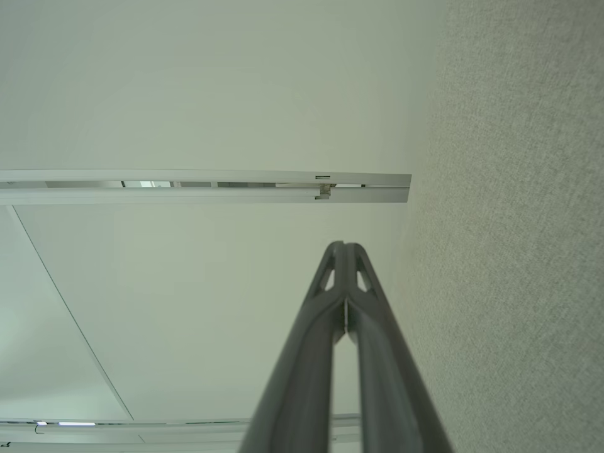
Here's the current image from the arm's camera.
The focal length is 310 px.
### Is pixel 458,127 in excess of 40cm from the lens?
No

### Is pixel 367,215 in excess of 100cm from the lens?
No

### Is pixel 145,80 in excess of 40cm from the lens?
Yes

